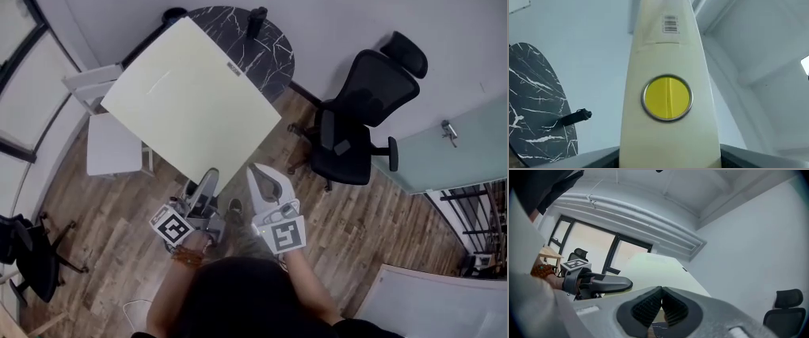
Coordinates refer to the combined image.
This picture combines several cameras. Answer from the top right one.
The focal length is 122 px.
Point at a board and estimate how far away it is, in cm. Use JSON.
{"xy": [668, 44], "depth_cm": 11.8}
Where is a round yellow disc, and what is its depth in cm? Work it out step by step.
Location: (667, 98)
Opposite edges: (641, 98), (691, 98)
Size in pixels = 691 - 641 = 50 px
Actual size ≈ 4.3 cm
Depth = focal length * actual size / size in pixels = 122 * 4.3 / 50 = 10.5 cm
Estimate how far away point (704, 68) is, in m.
0.112
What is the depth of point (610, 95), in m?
1.277
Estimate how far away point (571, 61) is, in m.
1.228
